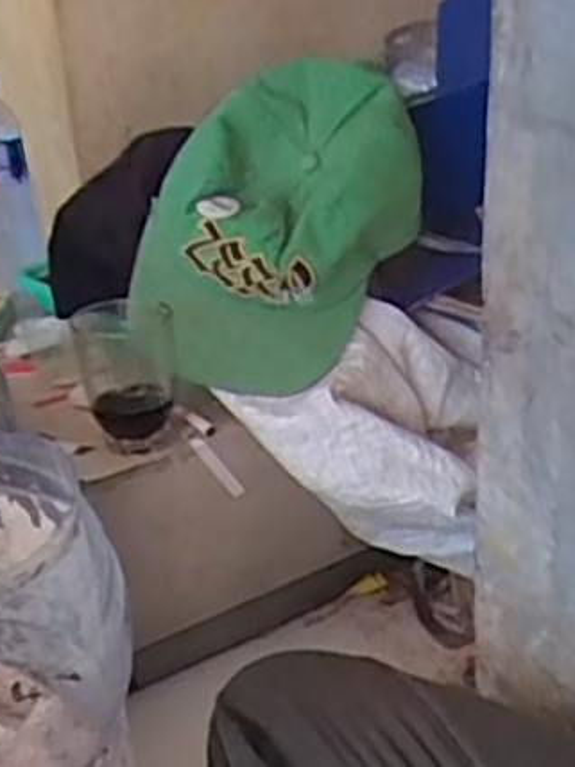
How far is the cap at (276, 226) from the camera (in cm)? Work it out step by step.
Edge pixels: (375, 66), (178, 375)
Real span ~ 28.6 cm
Span in the image = sqrt((375 - 178)**2 + (375 - 66)**2) = 366 px
Focal length ~ 1040 px
Depth = focal length * real span / span in the image = 1040 * 28.6 / 366 = 81.3 cm
